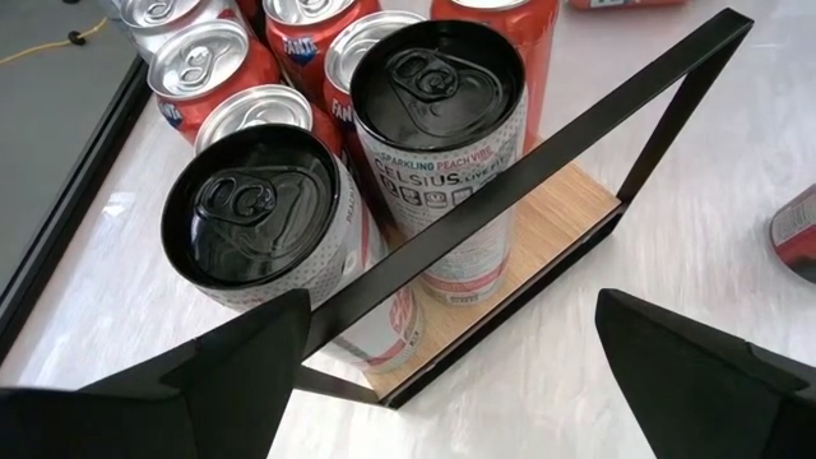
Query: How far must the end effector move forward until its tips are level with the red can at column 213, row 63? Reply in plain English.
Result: Approx. 12.2 centimetres.
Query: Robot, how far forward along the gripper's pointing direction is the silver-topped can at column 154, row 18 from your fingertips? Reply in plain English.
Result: Still 15.7 centimetres.
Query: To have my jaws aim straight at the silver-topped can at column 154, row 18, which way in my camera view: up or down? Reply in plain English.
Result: Shift up.
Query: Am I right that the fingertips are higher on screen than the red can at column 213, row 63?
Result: No.
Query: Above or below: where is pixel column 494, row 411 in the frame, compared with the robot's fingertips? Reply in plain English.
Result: Pixel column 494, row 411 appears below the robot's fingertips in the frame.
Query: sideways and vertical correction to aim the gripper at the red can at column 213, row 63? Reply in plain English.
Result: 10.9 centimetres left and 6.5 centimetres up.
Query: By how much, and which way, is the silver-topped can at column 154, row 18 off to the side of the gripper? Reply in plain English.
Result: It comes to 15.3 centimetres left.
